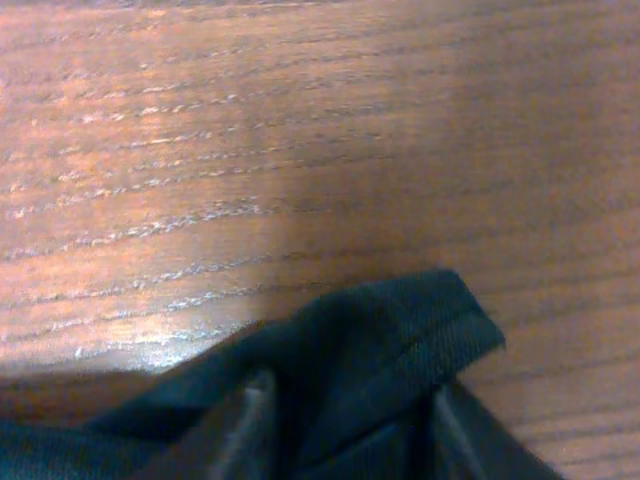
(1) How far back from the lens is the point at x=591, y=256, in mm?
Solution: ~95 millimeters
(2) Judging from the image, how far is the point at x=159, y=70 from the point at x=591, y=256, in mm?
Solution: ~109 millimeters
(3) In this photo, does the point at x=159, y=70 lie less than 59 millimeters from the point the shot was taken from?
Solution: no
